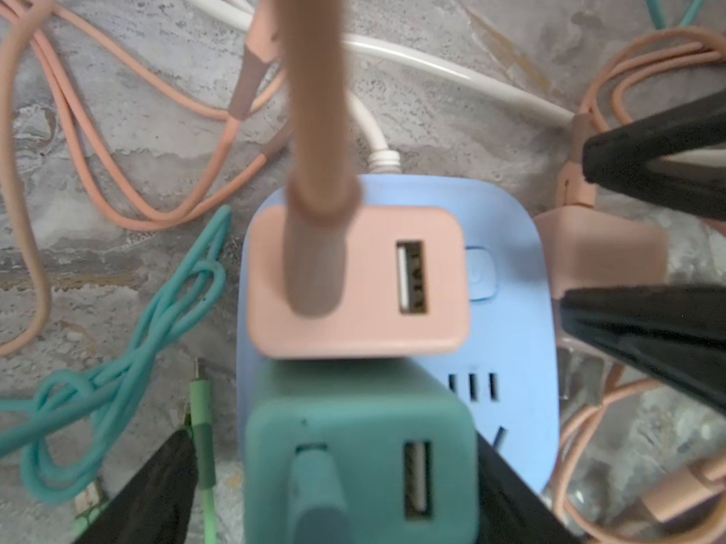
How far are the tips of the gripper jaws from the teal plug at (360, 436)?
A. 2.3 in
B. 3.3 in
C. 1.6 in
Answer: C
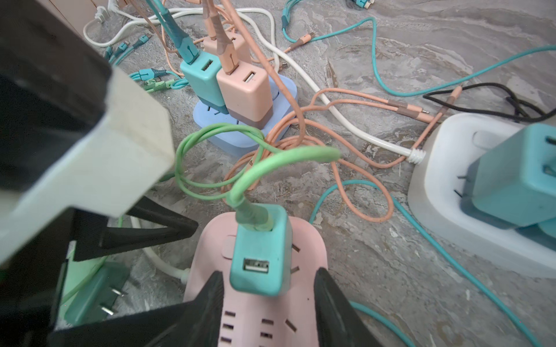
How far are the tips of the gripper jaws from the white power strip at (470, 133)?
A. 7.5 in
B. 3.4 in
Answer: A
